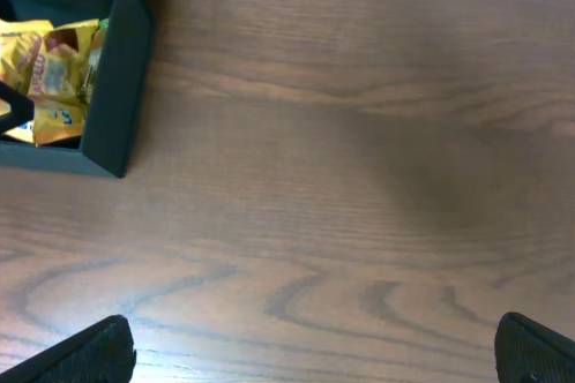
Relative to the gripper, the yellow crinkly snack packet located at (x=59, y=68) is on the left.
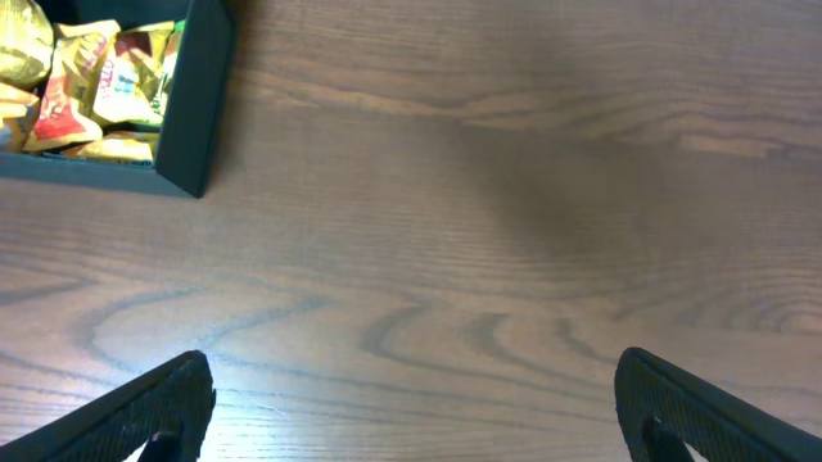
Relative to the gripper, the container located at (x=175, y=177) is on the left.
